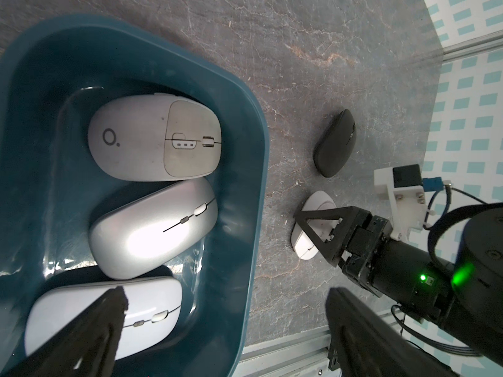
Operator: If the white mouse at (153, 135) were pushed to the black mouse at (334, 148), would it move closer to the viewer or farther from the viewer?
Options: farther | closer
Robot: farther
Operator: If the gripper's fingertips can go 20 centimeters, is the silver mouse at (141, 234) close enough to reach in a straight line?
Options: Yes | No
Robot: Yes
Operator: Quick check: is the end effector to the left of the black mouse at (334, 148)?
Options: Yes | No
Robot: Yes
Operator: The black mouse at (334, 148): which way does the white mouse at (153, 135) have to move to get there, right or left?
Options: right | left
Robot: right
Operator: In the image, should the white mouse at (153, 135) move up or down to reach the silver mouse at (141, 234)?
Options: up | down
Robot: down
